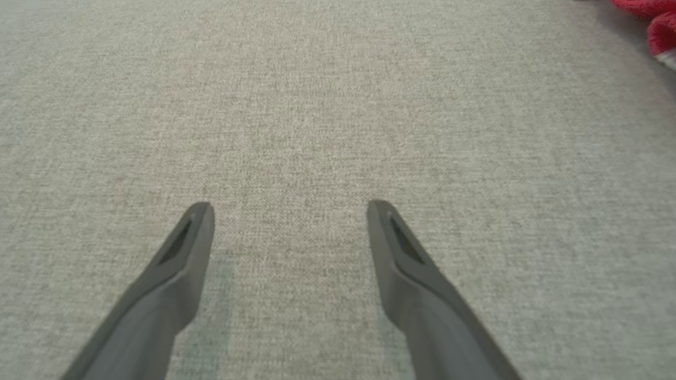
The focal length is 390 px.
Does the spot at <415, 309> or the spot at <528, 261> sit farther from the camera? I think the spot at <528, 261>.
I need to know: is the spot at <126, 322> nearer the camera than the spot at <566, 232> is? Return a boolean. true
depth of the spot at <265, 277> Its depth is about 11.1 centimeters.
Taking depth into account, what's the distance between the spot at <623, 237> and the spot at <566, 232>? Approximately 1.6 centimeters.
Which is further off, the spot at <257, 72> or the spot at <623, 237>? Looks like the spot at <257, 72>.
